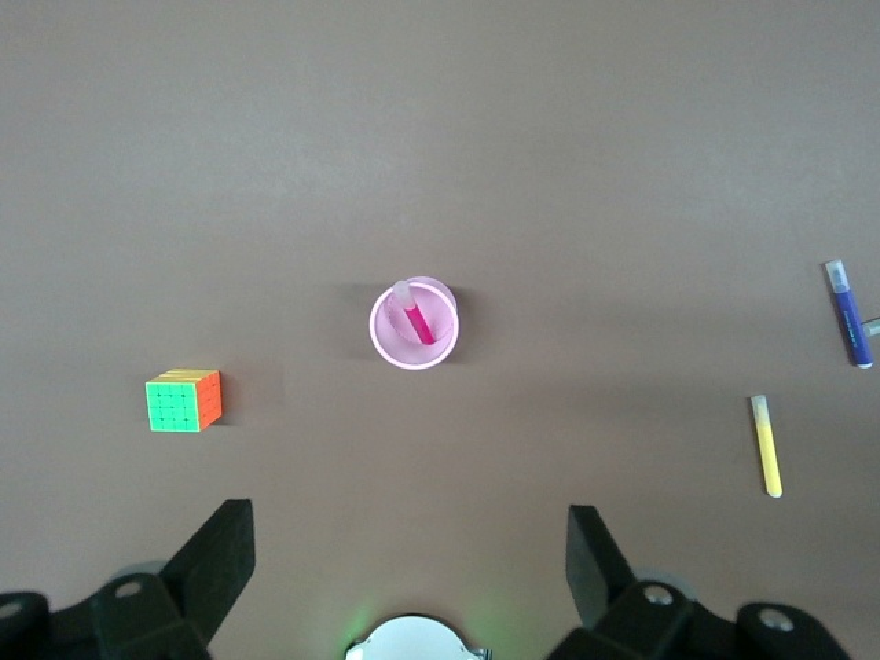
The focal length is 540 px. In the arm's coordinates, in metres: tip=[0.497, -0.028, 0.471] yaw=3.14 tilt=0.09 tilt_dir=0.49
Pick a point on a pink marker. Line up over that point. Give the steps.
Pink marker: at (402, 288)
Spot straight below the gripper: (465, 337)
Gap right in the picture: about -0.059 m
Gap up in the picture: about 0.063 m
Picture right, in the arm's axes = (cos(yaw), sin(yaw)) = (cos(3.14), sin(3.14)) = (-1.000, 0.002)
Picture up, in the arm's axes = (-sin(yaw), cos(yaw)) = (-0.002, -1.000)
Move = gap right * picture right + gap up * picture up = -0.059 * (-1.000, 0.002) + 0.063 * (-0.002, -1.000) = (0.059, -0.063) m
Target = tip + move = (0.497, -0.028) + (0.059, -0.063) = (0.556, -0.091) m
Distance to move = sqrt(0.059^2 + (-0.063)^2) = 0.086 m
Lined up before the move (within 0.02 m)? 0.086 >= 0.02, so no
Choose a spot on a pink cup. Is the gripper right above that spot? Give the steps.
Pink cup: at (395, 340)
Spot straight below the gripper: (465, 337)
Gap right in the picture: about -0.077 m
Gap up in the picture: about 0.003 m
Picture right, in the arm's axes = (cos(yaw), sin(yaw)) = (cos(3.14), sin(3.14)) = (-1.000, 0.002)
Picture up, in the arm's axes = (-sin(yaw), cos(yaw)) = (-0.002, -1.000)
Move = gap right * picture right + gap up * picture up = -0.077 * (-1.000, 0.002) + 0.003 * (-0.002, -1.000) = (0.077, -0.003) m
Target = tip + move = (0.497, -0.028) + (0.077, -0.003) = (0.574, -0.031) m
Distance to move = sqrt(0.077^2 + (-0.003)^2) = 0.077 m
Lined up (within 0.02 m)? 0.077 >= 0.02, so no
